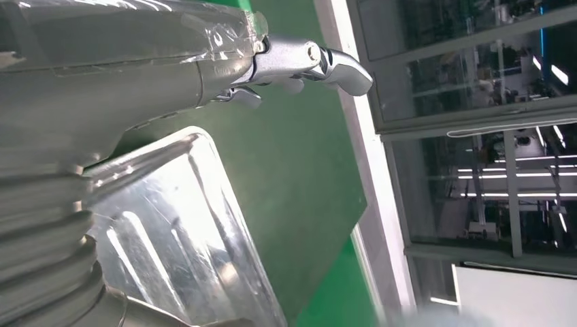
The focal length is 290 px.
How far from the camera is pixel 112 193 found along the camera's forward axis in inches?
8.64
